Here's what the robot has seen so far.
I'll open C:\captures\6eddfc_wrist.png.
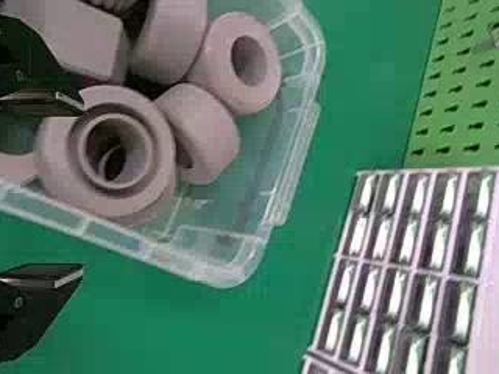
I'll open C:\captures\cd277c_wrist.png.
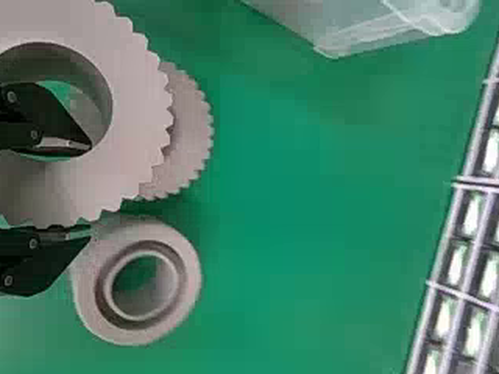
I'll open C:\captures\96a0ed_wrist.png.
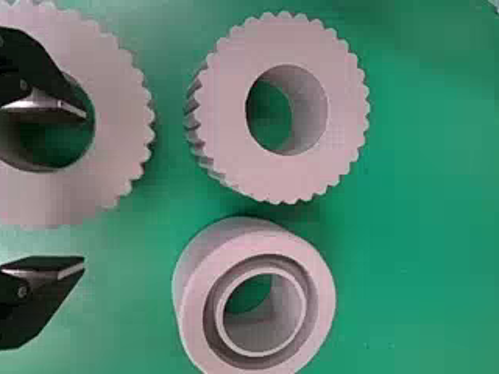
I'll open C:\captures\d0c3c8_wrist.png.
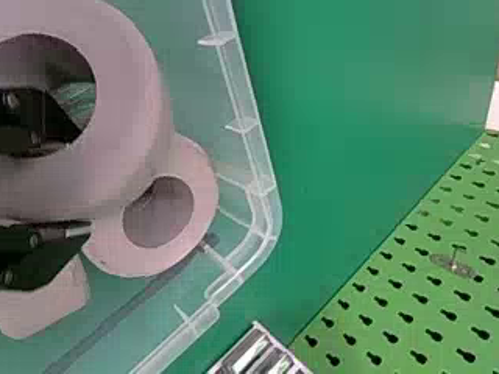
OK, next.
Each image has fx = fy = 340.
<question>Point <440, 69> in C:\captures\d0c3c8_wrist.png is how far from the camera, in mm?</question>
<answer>638 mm.</answer>
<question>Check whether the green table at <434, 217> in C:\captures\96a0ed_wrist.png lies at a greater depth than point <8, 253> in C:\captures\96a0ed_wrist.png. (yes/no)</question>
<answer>Yes.</answer>
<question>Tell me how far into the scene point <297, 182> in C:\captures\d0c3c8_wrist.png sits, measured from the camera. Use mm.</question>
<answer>474 mm.</answer>
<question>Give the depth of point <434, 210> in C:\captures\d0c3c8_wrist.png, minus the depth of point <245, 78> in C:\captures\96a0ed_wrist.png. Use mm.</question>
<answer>609 mm.</answer>
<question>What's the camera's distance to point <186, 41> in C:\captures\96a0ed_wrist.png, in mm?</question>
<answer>216 mm.</answer>
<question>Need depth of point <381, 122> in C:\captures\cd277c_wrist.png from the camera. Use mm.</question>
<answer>446 mm.</answer>
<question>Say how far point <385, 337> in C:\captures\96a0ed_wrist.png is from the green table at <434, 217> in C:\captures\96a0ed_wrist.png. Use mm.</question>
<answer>109 mm.</answer>
